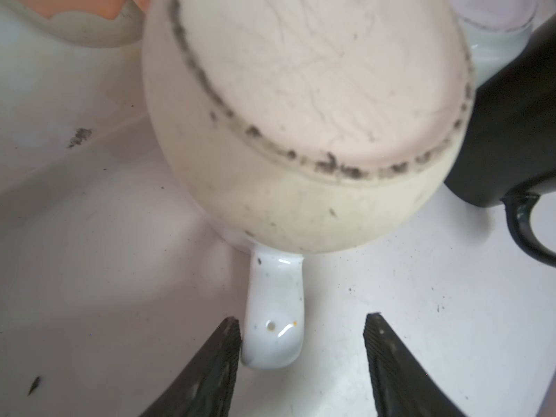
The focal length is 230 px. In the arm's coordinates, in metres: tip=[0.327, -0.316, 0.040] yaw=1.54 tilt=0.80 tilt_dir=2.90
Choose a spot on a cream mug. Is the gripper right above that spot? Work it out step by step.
Cream mug: at (310, 101)
Where the gripper would land: (288, 322)
Offset right in the picture ≈ -0.012 m (as if seen from straight overhead; perspective puts the point's pixel right of the landing spot)
Offset up in the picture ≈ 0.052 m
Picture right, in the arm's axes = (cos(yaw), sin(yaw)) = (cos(1.54), sin(1.54)) = (0.031, 1.000)
Picture up, in the arm's axes = (-sin(yaw), cos(yaw)) = (-1.000, 0.031)
Move = offset right × picture right + offset up × picture up = -0.012 × (0.031, 1.000) + 0.052 × (-1.000, 0.031) = (-0.052, -0.010) m
Target = tip + move = (0.327, -0.316) + (-0.052, -0.010) = (0.275, -0.326) m
Distance to move = √((-0.052)² + (-0.010)²) = 0.053 m
Lined up (within 0.02 m)? 0.053 ≥ 0.02, so no
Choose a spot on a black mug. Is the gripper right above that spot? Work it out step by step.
Black mug: at (548, 136)
Where the gripper would land: (288, 322)
Offset right in the picture ≈ 0.114 m
Offset up in the picture ≈ 0.079 m
Picture right, in the arm's axes = (cos(yaw), sin(yaw)) = (cos(1.54), sin(1.54)) = (0.031, 1.000)
Picture up, in the arm's axes = (-sin(yaw), cos(yaw)) = (-1.000, 0.031)
Move = offset right × picture right + offset up × picture up = 0.114 × (0.031, 1.000) + 0.079 × (-1.000, 0.031) = (-0.075, 0.116) m
Target = tip + move = (0.327, -0.316) + (-0.075, 0.116) = (0.252, -0.200) m
Distance to move = √((-0.075)² + 0.116²) = 0.138 m
Lined up (within 0.02 m)? 0.138 ≥ 0.02, so no
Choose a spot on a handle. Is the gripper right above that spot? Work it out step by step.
Handle: at (518, 203)
Where the gripper would land: (288, 322)
Offset right in the picture ≈ 0.138 m
Offset up in the picture ≈ 0.060 m
Picture right, in the arm's axes = (cos(yaw), sin(yaw)) = (cos(1.54), sin(1.54)) = (0.031, 1.000)
Picture up, in the arm's axes = (-sin(yaw), cos(yaw)) = (-1.000, 0.031)
Move = offset right × picture right + offset up × picture up = 0.138 × (0.031, 1.000) + 0.060 × (-1.000, 0.031) = (-0.056, 0.140) m
Target = tip + move = (0.327, -0.316) + (-0.056, 0.140) = (0.271, -0.176) m
Distance to move = √((-0.056)² + 0.140²) = 0.151 m
Lined up (within 0.02 m)? 0.151 ≥ 0.02, so no
